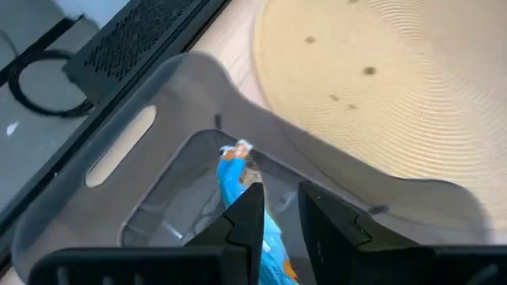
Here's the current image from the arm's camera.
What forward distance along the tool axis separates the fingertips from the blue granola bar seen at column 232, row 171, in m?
0.060 meters
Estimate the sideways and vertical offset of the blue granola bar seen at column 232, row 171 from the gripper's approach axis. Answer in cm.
left: 2.6 centimeters and down: 2.0 centimeters
